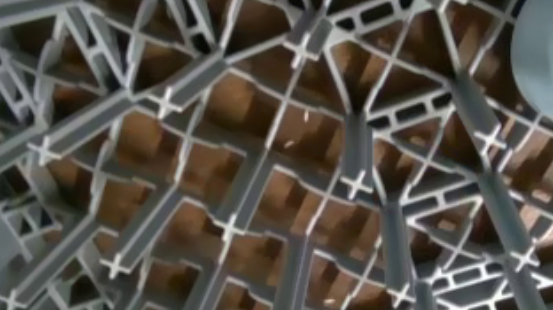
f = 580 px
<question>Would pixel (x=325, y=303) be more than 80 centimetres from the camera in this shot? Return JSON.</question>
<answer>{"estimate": false}</answer>
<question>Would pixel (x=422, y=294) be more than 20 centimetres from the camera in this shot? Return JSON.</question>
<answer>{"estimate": true}</answer>
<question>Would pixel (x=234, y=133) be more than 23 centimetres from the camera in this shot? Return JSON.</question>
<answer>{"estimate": true}</answer>
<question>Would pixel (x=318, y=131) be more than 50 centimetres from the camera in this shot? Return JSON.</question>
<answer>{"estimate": false}</answer>
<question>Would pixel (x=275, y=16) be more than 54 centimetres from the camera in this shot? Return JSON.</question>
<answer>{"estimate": false}</answer>
